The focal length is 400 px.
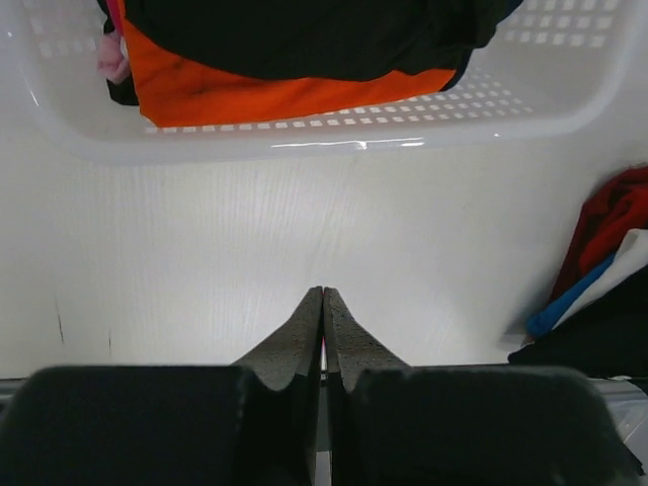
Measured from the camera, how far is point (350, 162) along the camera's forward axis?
1.142ft

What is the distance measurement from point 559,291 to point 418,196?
0.250 meters

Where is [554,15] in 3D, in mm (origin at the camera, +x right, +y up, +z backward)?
(163, 167, -281)

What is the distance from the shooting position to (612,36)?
0.252 meters

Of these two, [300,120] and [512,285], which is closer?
[300,120]

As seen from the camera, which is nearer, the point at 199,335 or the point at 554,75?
the point at 554,75

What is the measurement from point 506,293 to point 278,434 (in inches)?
19.27

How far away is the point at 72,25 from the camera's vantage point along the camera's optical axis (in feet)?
0.742

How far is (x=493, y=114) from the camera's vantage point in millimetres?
257

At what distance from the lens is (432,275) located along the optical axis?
1.445 ft

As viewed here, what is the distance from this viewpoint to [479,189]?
0.395 m

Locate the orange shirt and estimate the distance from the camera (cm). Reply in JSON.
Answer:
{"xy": [274, 91], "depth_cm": 21.8}

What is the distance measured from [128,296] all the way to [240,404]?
0.379 meters

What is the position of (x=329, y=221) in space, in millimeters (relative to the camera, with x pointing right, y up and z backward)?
(3, 26, -374)

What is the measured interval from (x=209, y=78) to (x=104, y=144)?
0.209 ft

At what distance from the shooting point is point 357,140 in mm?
235

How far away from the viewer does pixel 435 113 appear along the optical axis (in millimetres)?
254

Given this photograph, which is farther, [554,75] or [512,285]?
[512,285]
